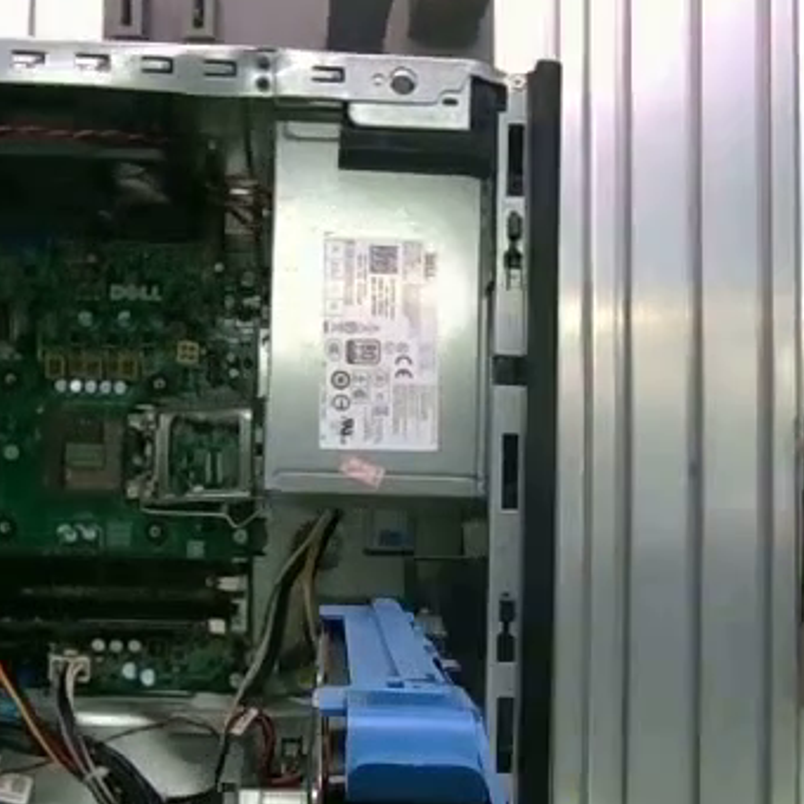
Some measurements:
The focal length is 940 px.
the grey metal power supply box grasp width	7.8 cm.
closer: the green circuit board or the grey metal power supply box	The grey metal power supply box.
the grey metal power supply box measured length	11.9 cm.
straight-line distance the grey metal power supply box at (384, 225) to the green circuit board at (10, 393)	22.8 cm.
